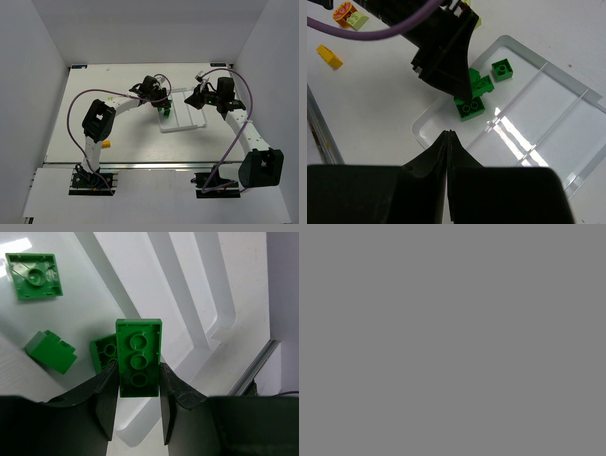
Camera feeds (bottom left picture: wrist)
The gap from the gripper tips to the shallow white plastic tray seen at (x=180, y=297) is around 0.145 metres.
